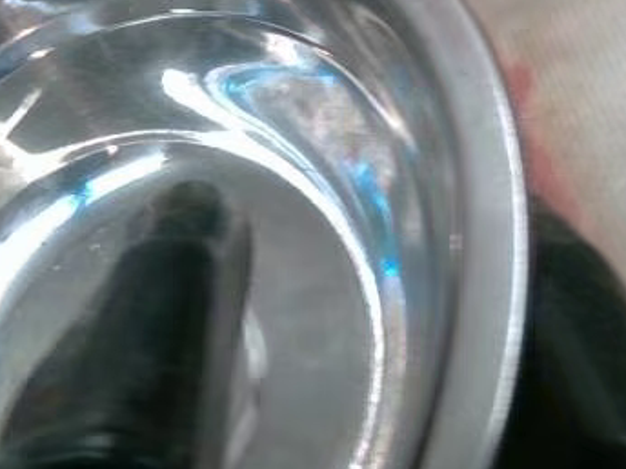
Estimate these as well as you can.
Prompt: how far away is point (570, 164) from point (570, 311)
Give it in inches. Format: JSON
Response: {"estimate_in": 2.5}

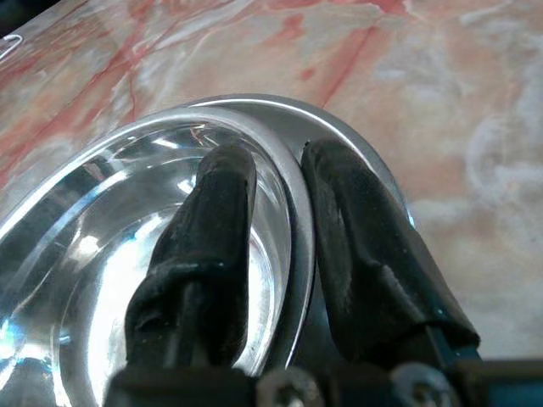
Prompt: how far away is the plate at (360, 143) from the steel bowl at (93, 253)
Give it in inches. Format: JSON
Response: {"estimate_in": 5.2}

